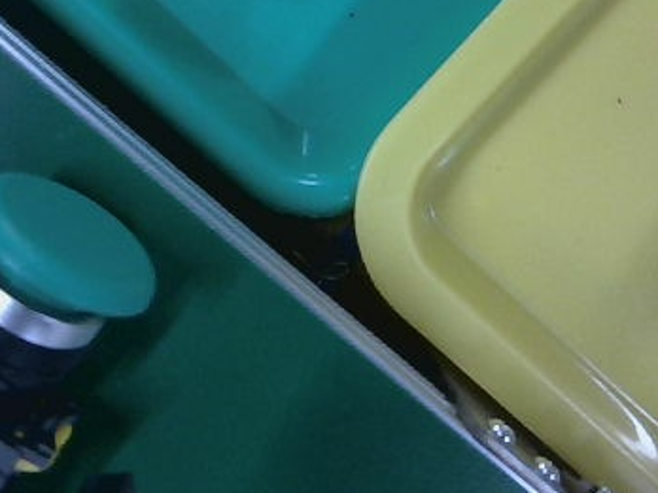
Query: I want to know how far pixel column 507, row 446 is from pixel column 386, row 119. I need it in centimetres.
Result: 8.8 centimetres
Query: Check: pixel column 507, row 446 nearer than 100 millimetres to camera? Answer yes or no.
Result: no
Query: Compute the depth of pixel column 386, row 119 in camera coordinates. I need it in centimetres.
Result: 23.3 centimetres
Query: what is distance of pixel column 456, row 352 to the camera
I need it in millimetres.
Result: 238 millimetres
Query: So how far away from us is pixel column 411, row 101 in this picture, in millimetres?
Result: 226 millimetres
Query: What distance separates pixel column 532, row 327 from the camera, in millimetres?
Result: 262 millimetres
